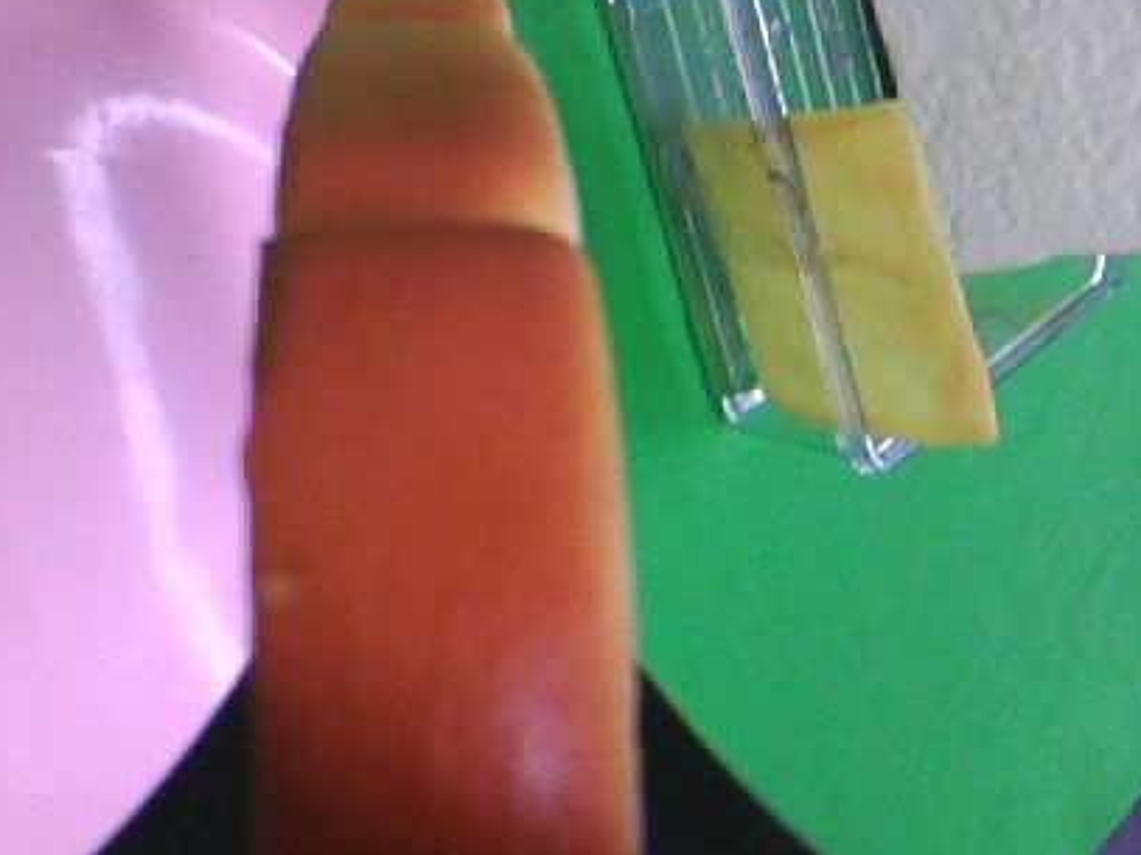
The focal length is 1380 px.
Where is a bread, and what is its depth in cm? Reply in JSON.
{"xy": [444, 573], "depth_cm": 6.3}
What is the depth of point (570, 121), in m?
0.343
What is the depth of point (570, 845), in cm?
6.4
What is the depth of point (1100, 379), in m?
0.496
